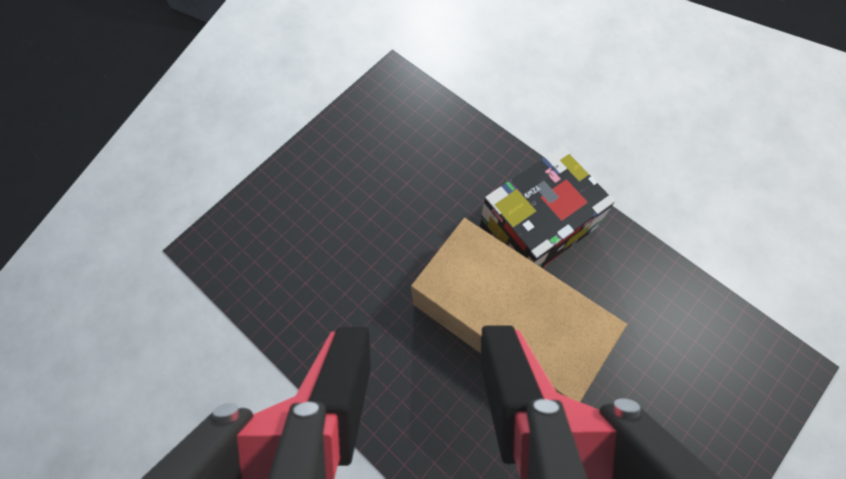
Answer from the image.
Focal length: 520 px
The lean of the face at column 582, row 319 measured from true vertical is 90°.
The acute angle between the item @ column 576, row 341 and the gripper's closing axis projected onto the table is 37°.
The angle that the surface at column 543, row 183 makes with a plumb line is 90°.
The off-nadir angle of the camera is 22°.
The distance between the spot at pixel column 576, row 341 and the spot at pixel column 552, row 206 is 13 cm.
